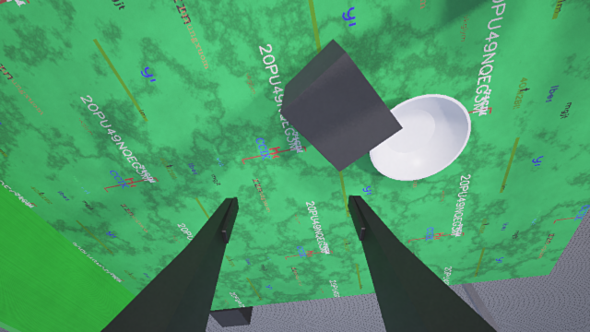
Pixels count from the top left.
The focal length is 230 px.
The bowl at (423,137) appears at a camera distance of 13.3 inches.
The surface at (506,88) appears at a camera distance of 11.9 inches.
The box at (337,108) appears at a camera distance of 8.7 inches.
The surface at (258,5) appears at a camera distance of 10.1 inches.
